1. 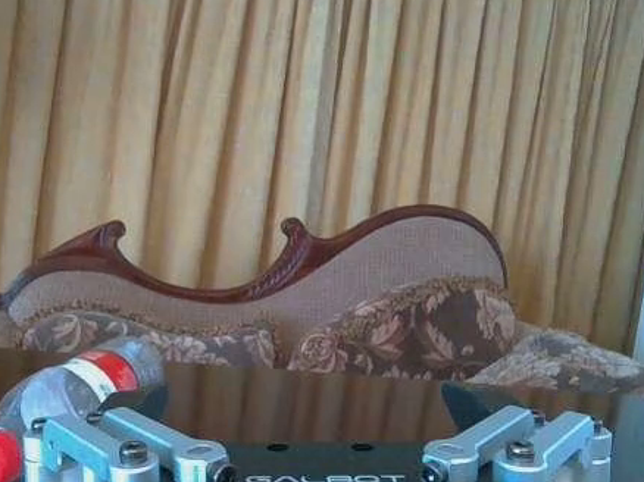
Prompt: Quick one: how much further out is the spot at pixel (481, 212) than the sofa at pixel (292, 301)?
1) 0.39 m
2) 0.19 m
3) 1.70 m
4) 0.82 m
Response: 4

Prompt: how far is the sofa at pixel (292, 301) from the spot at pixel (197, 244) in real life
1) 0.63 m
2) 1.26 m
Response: 1

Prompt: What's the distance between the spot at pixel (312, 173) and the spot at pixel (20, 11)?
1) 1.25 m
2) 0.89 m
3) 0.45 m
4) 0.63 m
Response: 1

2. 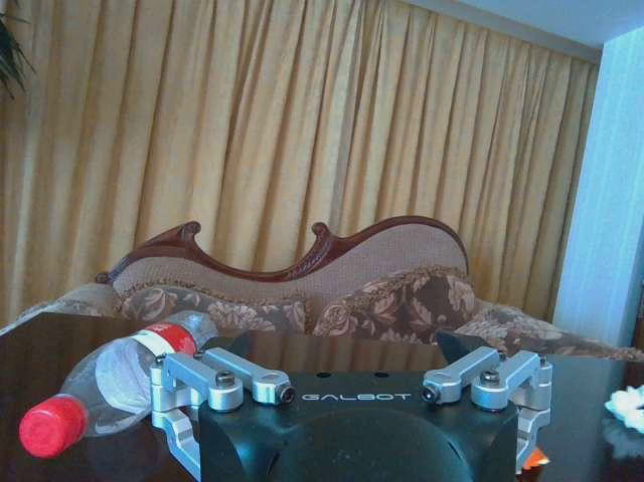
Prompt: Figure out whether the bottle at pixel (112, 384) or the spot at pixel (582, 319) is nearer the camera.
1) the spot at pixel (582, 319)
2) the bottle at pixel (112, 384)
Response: 2

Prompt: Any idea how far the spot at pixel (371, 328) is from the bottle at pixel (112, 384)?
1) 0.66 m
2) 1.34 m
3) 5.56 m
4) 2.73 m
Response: 2

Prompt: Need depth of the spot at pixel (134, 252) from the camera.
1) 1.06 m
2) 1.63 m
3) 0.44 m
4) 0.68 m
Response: 2

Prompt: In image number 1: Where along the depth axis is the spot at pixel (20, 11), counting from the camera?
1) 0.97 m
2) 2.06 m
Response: 2

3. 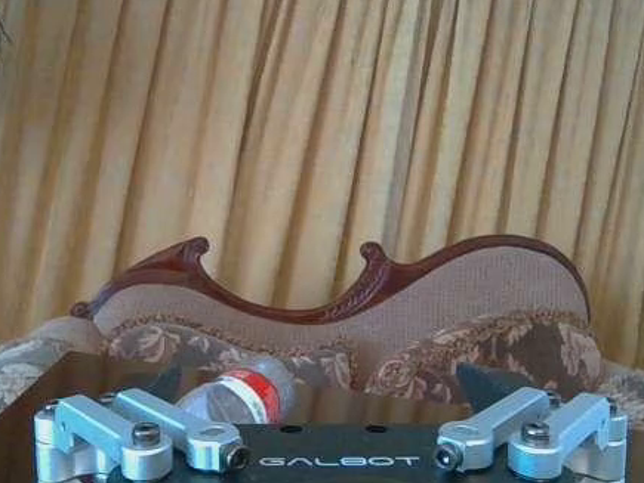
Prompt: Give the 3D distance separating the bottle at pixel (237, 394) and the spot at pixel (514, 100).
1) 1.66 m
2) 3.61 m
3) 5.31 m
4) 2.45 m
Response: 4

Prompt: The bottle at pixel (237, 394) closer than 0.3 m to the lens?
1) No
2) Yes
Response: 1

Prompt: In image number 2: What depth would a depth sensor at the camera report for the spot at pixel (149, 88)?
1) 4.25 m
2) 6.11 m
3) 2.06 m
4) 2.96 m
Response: 3

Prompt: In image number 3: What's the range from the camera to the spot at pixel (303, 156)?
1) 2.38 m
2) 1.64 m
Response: 1

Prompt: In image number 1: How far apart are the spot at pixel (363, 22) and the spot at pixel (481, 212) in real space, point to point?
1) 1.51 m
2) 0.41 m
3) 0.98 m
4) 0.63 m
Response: 3

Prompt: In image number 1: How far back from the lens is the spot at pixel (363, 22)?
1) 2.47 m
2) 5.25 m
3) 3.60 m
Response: 1

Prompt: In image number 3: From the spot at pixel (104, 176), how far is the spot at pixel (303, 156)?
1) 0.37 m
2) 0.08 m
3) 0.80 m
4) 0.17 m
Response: 3

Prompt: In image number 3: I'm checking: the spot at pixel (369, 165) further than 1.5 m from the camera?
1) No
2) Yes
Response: 2

